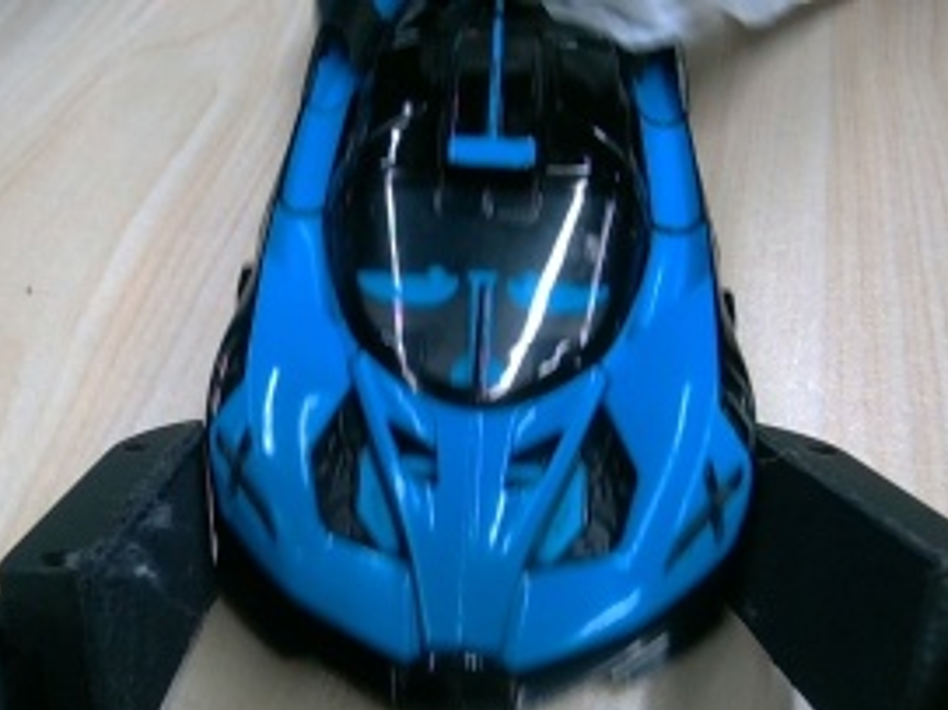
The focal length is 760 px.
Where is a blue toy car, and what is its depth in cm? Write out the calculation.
Pixel: (484, 400)
Edges: (222, 355), (739, 355)
Size in the image = 739 - 222 = 517 px
Real size ≈ 6.0 cm
Depth = focal length * real size / size in the image = 760 * 6.0 / 517 = 8.8 cm
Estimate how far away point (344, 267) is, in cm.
9.2
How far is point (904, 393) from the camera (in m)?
0.12
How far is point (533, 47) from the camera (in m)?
0.10
